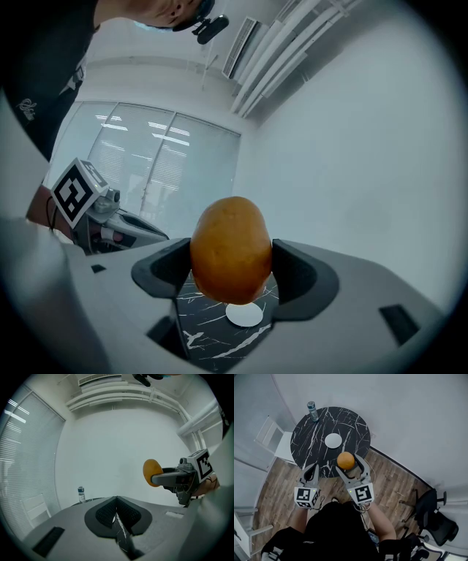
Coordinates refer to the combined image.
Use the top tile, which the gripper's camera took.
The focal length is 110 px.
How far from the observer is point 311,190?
728mm

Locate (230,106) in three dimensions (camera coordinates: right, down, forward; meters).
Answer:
(-0.079, -1.431, 1.758)

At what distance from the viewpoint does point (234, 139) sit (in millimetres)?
1692

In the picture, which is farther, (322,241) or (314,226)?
(314,226)

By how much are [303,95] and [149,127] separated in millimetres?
2030

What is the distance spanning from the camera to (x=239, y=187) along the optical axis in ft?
5.218

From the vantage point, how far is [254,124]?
1892 mm

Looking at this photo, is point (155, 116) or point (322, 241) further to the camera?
point (155, 116)

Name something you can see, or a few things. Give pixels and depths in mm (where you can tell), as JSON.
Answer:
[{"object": "potato", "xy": [232, 249], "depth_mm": 75}, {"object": "small white plate", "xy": [245, 314]}]

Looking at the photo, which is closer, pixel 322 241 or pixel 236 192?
pixel 322 241

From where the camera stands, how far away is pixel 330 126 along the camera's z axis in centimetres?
63.7

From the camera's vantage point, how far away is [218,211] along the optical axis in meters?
0.099

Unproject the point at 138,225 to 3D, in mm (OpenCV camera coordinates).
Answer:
(-176, 74, 160)

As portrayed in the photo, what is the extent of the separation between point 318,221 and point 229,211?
803mm

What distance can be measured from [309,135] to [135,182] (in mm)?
1953

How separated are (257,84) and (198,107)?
3.234 feet

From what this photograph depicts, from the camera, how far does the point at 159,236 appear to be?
14.6 cm

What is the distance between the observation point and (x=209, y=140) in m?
1.545
